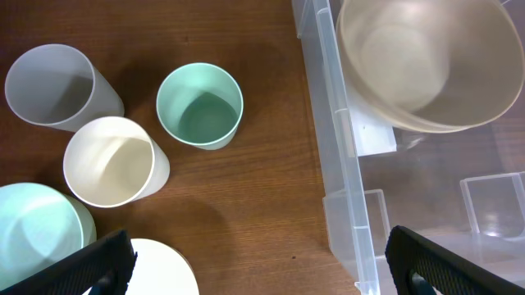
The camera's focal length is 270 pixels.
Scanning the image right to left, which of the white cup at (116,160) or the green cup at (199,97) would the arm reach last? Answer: the white cup
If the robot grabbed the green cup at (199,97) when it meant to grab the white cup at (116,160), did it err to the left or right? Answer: right
